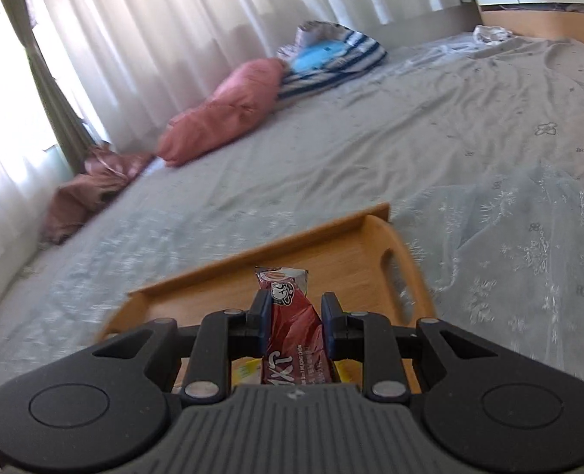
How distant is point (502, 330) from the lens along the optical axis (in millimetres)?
188

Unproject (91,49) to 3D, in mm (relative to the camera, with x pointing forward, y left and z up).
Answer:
(1301, 1130, 1027)

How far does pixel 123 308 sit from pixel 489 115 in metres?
0.643

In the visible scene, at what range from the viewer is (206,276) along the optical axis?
39.6 centimetres

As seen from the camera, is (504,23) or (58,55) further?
(58,55)

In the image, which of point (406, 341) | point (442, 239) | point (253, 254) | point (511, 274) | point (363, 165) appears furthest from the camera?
point (363, 165)

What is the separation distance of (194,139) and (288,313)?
1.032 meters

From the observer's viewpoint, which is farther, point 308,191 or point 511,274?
point 308,191

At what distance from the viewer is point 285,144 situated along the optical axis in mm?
774

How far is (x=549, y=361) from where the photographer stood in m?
0.146

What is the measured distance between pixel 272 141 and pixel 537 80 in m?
0.685

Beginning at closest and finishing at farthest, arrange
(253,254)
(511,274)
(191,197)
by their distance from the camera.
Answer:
(511,274) → (253,254) → (191,197)

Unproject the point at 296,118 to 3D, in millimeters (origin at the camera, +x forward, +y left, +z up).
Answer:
(931, -14, 360)

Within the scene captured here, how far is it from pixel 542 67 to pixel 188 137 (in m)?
1.099

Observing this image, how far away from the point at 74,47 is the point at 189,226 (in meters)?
1.656

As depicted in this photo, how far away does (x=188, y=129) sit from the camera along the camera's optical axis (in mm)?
1051

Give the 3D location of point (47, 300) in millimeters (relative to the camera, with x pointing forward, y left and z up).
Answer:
(633, 620, -170)

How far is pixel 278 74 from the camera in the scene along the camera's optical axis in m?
1.149

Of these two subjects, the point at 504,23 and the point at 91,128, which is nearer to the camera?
the point at 504,23

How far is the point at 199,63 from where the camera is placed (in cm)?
142.1

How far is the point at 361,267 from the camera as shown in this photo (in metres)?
0.307

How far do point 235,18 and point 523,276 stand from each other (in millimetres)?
1616

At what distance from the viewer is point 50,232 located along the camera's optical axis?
1.113m
